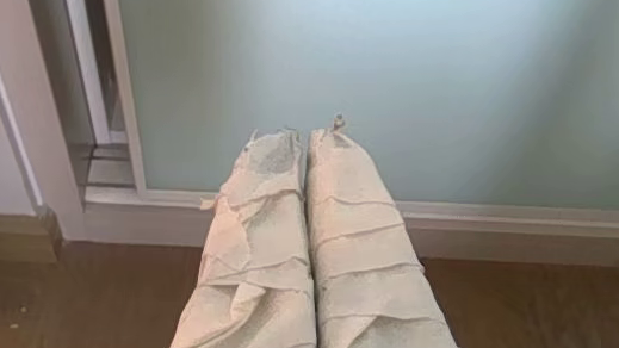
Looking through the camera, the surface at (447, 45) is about 69.3 centimeters away.
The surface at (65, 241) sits 86.1 centimeters from the camera.
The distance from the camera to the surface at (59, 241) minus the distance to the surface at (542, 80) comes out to 11.7 centimeters.
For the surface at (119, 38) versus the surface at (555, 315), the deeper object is the surface at (555, 315).
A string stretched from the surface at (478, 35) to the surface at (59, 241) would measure 49.0 centimeters.
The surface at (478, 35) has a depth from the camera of 68.4 centimeters.
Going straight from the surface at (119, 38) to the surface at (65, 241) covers 29.9 centimeters.
